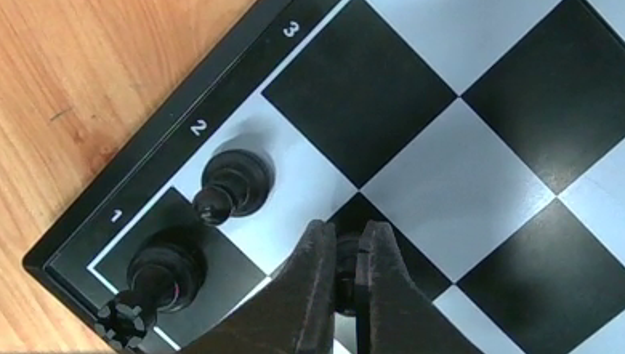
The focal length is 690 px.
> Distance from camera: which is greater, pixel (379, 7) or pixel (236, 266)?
Pixel (236, 266) is more distant.
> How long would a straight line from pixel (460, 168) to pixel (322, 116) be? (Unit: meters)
Straight line: 0.033 m.
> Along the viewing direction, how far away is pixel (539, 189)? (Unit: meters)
Roughly 0.150 m from the viewpoint.
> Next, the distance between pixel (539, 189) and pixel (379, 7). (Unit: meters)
About 0.054 m, straight-line.
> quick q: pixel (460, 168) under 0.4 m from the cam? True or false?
true
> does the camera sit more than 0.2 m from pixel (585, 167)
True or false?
false
